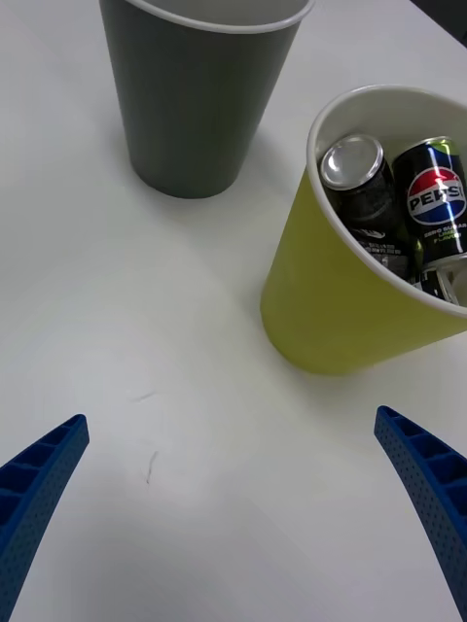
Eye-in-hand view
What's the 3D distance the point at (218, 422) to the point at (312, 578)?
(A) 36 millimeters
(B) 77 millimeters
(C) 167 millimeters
C
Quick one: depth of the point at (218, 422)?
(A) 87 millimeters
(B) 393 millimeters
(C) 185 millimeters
B
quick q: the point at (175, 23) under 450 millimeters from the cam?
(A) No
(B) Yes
B
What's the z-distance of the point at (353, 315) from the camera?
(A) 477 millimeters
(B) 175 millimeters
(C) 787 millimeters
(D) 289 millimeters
D
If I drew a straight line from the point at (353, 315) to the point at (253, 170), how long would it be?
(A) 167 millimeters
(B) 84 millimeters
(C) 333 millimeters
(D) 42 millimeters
C
